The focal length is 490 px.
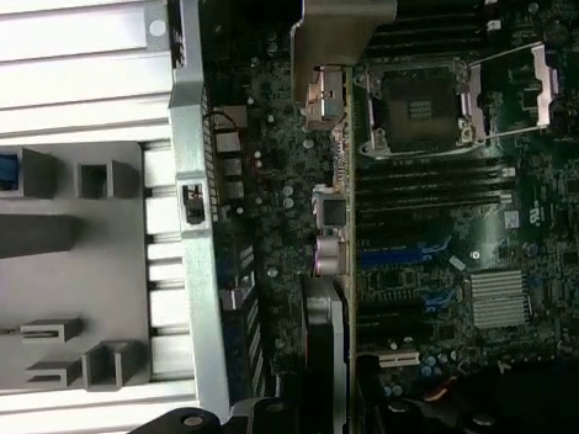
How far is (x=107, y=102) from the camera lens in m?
0.417

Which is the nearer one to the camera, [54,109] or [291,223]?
[291,223]

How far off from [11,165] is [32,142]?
0.188 ft

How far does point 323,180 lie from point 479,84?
0.143 meters

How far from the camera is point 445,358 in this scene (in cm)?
38.6

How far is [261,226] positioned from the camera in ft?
1.291

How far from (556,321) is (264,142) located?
0.916 ft

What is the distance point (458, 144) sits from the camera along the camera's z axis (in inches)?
15.22

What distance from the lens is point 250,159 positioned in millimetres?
387

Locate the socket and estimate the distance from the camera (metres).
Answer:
[421,107], 0.387 metres

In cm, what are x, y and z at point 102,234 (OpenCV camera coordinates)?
(-15.8, 1.5, 41.3)

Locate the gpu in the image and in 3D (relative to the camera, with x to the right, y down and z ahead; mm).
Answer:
(325,343), at (10, 36, 137)

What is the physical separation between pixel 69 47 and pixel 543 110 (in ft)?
1.252

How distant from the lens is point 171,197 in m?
0.415

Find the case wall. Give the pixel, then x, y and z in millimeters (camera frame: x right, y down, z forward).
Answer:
(194, 232), at (-48, 8, 245)

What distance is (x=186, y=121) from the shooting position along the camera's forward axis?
245 mm

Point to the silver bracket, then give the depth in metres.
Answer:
[343,11], 0.126 metres

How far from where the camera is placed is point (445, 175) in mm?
387

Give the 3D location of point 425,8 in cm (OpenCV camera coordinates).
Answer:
(10.9, -16.7, 38.6)

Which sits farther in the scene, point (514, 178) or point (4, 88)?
point (4, 88)

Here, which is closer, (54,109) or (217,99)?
(217,99)
